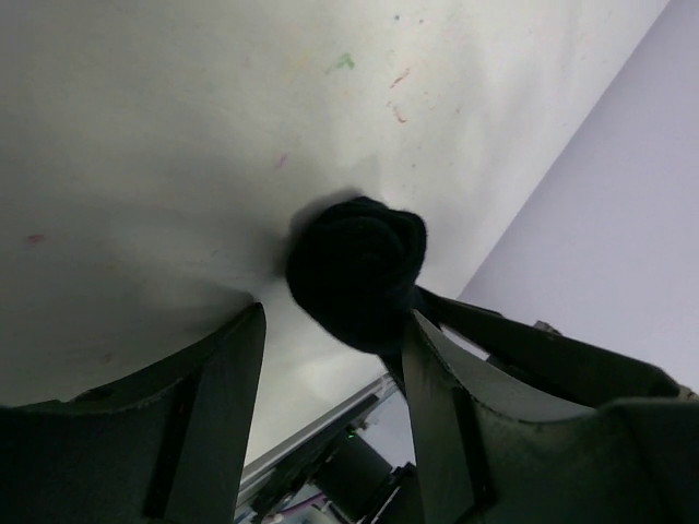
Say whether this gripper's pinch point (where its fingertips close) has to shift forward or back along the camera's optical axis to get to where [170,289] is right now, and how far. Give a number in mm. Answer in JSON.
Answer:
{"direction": "back", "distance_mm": 43}

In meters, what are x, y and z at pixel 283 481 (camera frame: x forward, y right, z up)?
(0.338, -0.051, -0.173)

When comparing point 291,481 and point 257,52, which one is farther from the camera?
point 291,481

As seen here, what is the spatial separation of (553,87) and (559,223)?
0.333 metres

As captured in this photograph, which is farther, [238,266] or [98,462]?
[238,266]

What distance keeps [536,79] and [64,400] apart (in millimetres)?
275

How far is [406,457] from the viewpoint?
0.693 metres

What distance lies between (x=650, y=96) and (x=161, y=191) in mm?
658

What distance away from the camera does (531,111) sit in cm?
28.8

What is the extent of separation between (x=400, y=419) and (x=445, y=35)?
25.80 inches

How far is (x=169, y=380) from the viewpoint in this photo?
8.3cm

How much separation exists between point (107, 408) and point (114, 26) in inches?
2.17

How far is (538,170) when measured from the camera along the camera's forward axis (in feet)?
1.584

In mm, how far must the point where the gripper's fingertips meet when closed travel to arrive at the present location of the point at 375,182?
54

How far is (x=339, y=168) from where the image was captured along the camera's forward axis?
137 mm

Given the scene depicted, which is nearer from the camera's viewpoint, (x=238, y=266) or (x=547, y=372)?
(x=238, y=266)

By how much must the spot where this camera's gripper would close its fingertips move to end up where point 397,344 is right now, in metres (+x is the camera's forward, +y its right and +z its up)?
(0.005, 0.024, -0.011)

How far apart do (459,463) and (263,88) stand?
0.269 feet

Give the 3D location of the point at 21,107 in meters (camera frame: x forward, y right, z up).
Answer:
(0.058, -0.045, 0.022)

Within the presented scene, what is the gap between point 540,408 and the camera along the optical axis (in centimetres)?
6.5

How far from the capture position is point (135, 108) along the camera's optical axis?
7.1 centimetres

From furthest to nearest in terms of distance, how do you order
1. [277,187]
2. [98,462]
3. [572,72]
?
[572,72] > [277,187] > [98,462]

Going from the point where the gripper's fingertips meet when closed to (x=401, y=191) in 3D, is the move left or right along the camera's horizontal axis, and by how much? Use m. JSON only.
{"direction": "right", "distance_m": 0.030}

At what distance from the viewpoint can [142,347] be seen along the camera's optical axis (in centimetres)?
11.2

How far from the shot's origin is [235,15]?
0.075 m

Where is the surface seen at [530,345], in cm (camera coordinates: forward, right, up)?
(15.6, 6.7, -3.0)

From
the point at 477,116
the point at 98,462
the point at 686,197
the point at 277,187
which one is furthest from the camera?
the point at 686,197
